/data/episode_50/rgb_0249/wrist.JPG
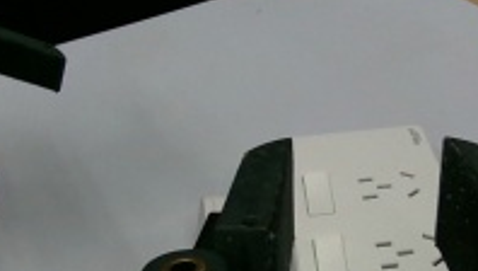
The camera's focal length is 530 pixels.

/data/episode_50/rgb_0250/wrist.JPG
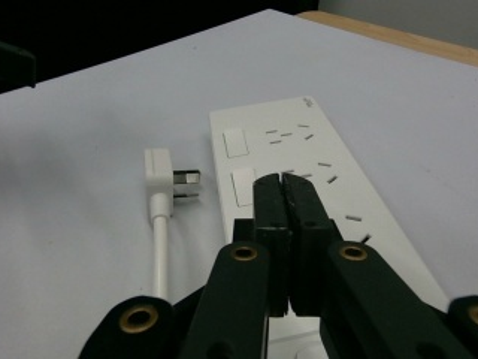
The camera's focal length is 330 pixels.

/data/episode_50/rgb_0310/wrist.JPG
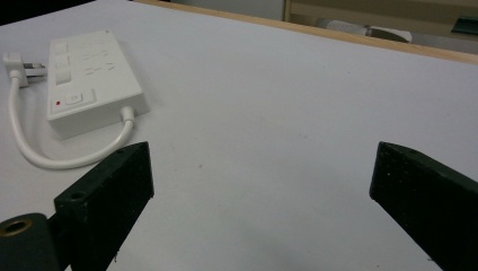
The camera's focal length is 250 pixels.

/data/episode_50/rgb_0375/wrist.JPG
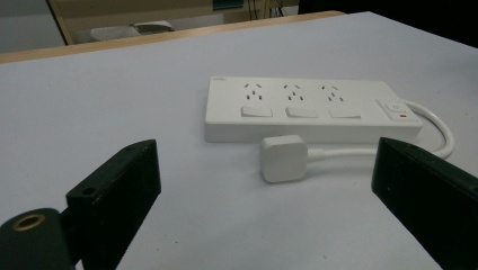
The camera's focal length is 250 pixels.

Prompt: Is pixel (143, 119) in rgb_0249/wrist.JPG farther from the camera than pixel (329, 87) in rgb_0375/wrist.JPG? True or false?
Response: true

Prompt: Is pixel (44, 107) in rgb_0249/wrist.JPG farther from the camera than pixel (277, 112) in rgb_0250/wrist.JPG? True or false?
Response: true

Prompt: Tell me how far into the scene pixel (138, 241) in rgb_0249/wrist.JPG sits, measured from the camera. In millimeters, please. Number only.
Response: 295

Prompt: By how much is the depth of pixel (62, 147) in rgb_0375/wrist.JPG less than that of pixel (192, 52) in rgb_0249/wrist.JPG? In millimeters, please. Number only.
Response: 220

